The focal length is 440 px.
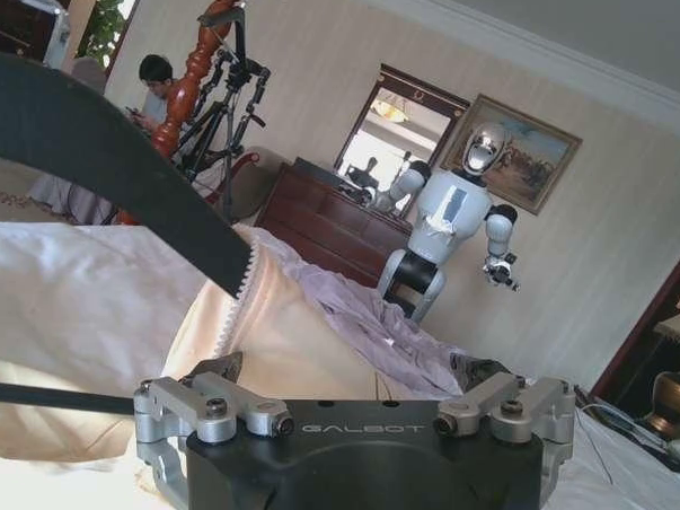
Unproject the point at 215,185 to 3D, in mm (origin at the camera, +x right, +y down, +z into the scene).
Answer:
(-851, -477, 3012)

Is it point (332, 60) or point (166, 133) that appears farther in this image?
point (332, 60)

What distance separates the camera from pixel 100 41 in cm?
454.2

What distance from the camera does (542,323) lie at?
331.2cm

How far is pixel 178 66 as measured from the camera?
3.907 metres

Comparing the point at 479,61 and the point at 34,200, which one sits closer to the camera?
the point at 34,200

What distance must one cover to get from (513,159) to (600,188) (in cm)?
62.9

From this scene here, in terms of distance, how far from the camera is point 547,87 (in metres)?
3.240

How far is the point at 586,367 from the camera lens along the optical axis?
324.3cm

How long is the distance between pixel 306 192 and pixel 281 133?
32.28 inches

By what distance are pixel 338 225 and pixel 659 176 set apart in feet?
7.338

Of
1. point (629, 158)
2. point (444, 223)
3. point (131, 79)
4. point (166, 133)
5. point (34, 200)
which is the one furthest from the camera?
point (131, 79)

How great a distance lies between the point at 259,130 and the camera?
3755mm

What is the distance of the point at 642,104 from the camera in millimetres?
3108

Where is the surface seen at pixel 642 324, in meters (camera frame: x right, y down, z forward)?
(2.079, 0.478, 3.074)

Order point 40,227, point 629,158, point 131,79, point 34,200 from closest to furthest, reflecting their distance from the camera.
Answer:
point 40,227, point 34,200, point 629,158, point 131,79

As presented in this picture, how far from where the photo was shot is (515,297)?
3.367 meters

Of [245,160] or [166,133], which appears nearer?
[166,133]

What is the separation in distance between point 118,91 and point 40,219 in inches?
84.81

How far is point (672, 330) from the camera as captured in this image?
198.2 cm

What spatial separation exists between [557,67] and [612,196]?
39.81 inches

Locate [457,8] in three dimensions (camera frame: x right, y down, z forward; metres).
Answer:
(0.873, -1.840, 3.320)

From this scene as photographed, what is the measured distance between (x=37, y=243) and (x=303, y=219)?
251.9 centimetres
